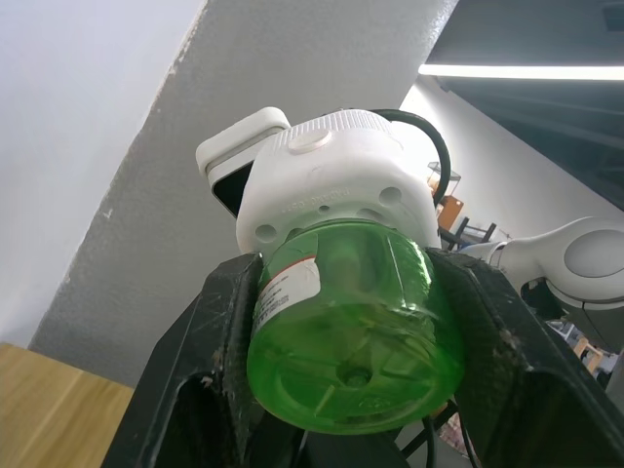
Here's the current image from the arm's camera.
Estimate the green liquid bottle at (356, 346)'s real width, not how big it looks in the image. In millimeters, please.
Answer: 39 millimeters.
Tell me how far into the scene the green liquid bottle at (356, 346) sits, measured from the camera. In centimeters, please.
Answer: 7.2 centimeters.
